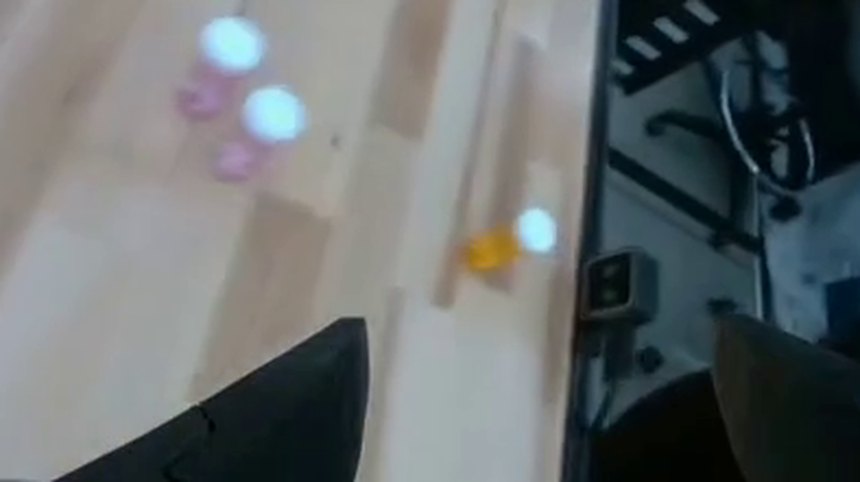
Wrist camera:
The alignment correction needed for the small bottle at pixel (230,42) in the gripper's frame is 5 inches left and 1 inch up.
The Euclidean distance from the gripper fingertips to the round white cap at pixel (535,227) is 12 inches.
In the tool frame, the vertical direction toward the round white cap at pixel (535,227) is down.
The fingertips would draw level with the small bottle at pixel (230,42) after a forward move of 9 inches.
